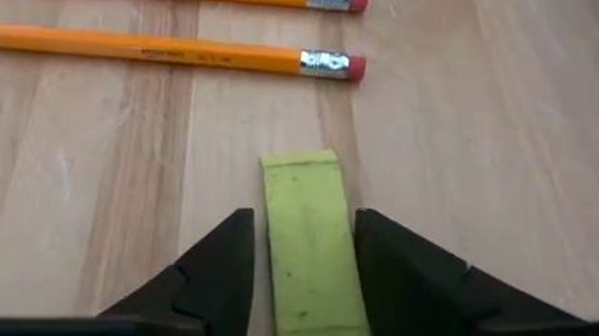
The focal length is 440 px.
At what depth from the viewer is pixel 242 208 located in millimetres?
102

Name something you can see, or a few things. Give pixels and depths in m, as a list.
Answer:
- orange pencils (93, 41): 0.109 m

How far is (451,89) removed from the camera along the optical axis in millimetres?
129

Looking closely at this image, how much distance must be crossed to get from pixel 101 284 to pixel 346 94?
74mm

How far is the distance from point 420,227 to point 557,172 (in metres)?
0.042

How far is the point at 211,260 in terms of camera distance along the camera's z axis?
0.077m

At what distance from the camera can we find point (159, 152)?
0.104m

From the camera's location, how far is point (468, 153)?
0.397ft

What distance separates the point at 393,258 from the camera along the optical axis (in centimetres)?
8.3

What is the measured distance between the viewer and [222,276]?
0.072 metres

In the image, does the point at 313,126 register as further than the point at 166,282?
Yes

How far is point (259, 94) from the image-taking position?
4.50 inches

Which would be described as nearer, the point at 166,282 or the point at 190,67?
the point at 166,282

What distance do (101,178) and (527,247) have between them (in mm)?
103

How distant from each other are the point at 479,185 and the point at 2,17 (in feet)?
0.443

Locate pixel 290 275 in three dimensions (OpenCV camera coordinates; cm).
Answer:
(-0.2, 2.4, 10.1)

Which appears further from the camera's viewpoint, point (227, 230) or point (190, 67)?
point (190, 67)

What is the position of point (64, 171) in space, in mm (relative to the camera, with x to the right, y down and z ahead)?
(-55, 1, 99)
